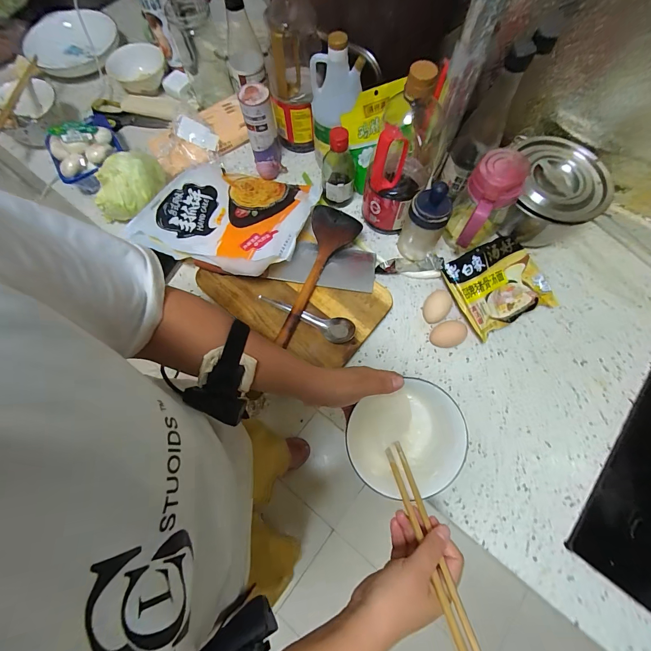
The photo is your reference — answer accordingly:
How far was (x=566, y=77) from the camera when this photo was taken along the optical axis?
49.6 centimetres

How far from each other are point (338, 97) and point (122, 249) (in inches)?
17.75

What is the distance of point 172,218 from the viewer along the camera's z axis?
54.8 centimetres

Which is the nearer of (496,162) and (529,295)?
(496,162)

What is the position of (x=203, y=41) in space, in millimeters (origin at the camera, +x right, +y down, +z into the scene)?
(-266, -621, 700)

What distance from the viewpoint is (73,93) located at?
0.716 metres

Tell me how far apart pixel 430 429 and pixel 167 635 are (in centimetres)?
34.6

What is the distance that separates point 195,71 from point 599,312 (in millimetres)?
933

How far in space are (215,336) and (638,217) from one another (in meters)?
0.732

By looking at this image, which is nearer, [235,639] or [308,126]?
[235,639]

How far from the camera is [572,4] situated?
436 mm

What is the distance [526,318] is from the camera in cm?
54.4

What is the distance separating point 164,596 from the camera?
186 millimetres

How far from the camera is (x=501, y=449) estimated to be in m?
0.478

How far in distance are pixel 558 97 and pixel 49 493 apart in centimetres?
77.1

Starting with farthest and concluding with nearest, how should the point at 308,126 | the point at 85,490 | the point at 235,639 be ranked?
the point at 308,126 → the point at 235,639 → the point at 85,490

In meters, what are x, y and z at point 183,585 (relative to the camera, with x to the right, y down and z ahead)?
(-0.088, 0.162, 0.200)

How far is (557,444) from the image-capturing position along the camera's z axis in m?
0.480

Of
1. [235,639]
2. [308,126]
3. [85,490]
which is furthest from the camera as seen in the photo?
[308,126]

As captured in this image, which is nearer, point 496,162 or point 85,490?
point 85,490

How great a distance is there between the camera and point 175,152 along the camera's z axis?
0.652m

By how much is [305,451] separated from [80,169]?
1055mm

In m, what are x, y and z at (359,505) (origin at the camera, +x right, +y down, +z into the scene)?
(0.125, 0.652, 1.162)
